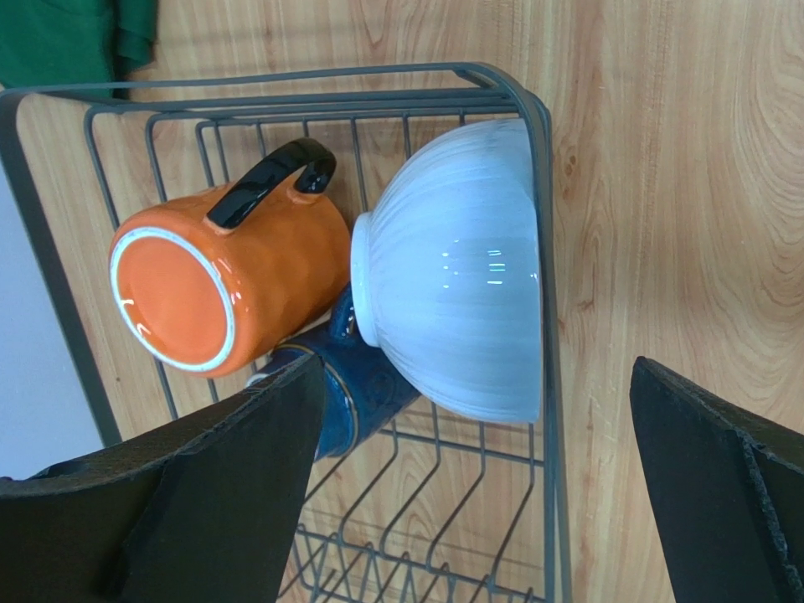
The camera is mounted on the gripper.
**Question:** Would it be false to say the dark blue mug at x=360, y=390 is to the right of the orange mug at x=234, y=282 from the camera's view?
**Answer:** No

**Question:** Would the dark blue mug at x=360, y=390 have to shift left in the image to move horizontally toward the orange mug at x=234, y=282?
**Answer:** Yes

